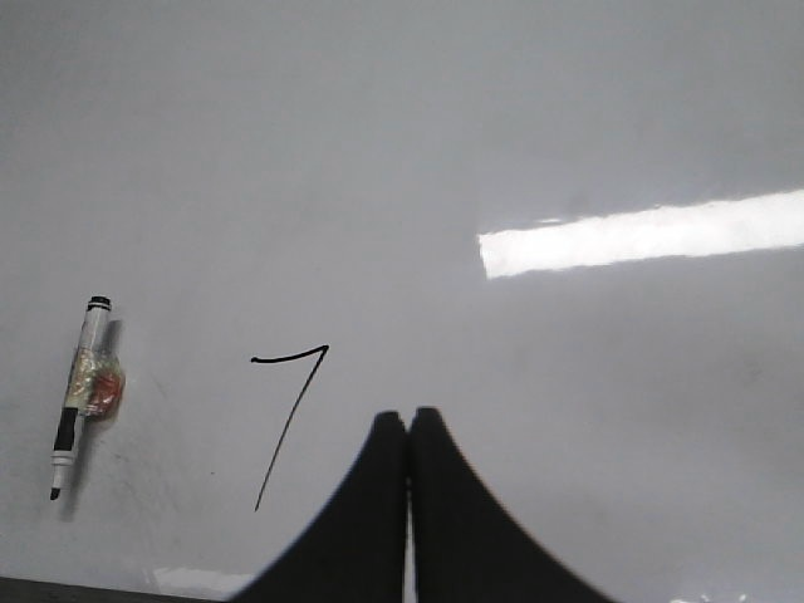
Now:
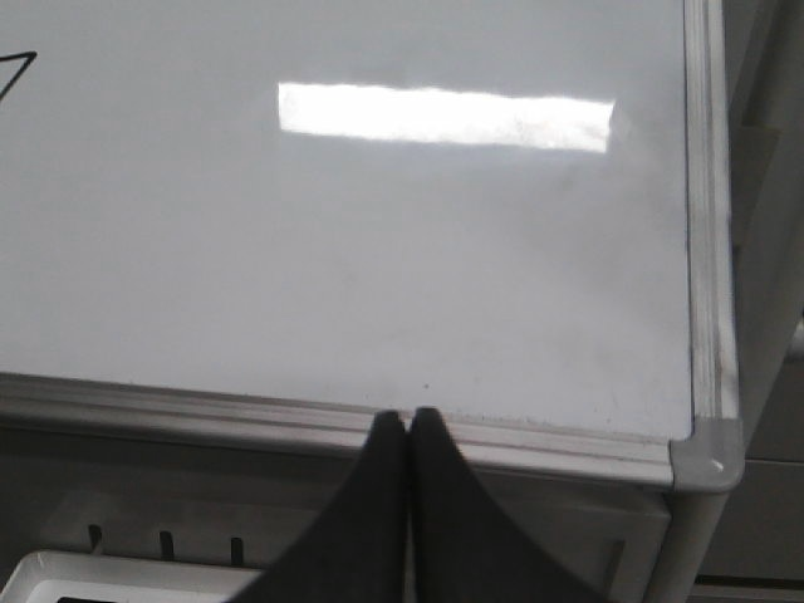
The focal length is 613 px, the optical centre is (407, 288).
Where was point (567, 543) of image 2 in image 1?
out of view
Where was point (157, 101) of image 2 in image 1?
[417, 367]
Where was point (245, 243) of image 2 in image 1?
[502, 484]
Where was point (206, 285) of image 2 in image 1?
hidden
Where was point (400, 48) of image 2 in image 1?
[608, 289]
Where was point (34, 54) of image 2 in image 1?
[327, 347]
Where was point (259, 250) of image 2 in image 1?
[515, 490]
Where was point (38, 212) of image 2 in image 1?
[342, 470]
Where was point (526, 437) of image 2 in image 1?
out of view
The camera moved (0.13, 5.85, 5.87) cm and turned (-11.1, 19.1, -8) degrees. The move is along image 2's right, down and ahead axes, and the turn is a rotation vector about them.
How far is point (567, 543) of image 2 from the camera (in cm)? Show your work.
In image 1: out of view, so can't triangulate
Depth ≈ 29.9 cm
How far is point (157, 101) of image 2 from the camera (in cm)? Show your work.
In image 1: (417, 367)
Lens distortion: small
With the camera's turn undone = (417, 367) rotated by (11.1, -19.1, 8) degrees = (203, 234)
Shift in y = 234 − 101 = 133 px
Pixels from centre = 234 − 288 = -54 px
Depth = (focal length × move down − pixels from centre × move ahead) / shift = (613 × 5.85 − (-54) × 5.87) / 133 = (3586.05 − (-316.98)) / 133 = 3903.03 / 133 = 29.3 cm
